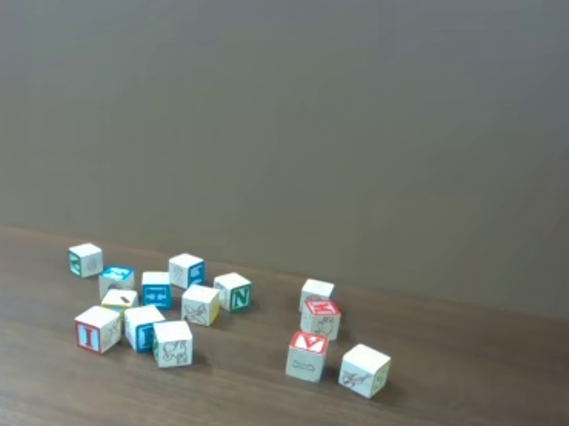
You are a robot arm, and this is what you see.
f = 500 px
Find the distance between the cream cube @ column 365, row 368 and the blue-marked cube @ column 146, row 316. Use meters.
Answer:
Approx. 0.200 meters
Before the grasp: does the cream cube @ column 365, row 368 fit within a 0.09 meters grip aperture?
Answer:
Yes
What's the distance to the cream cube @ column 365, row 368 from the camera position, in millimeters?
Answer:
Approx. 414 millimeters
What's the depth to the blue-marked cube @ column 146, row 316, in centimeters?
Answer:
Approx. 46.7 centimeters
